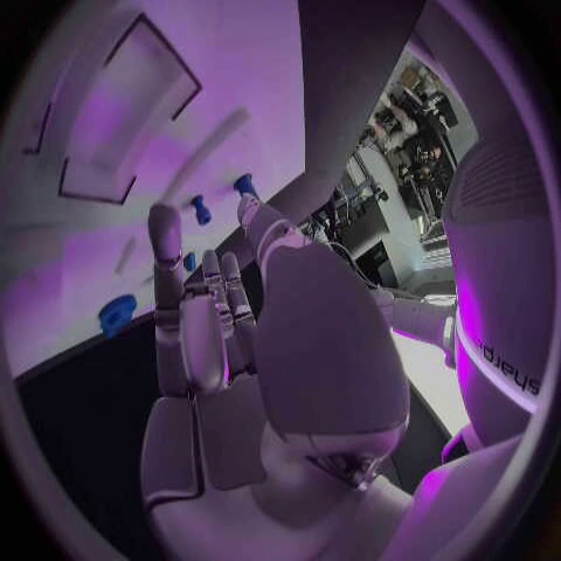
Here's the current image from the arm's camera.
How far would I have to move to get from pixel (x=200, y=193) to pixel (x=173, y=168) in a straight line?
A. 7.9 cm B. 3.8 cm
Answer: B.
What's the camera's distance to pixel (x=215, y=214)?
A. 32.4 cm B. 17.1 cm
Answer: B.
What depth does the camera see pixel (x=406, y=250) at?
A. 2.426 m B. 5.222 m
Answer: A.
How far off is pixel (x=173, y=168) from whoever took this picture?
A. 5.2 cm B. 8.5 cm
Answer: B.
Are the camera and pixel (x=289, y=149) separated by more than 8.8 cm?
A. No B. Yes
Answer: B.
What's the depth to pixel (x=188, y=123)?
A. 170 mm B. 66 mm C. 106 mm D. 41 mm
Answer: B.
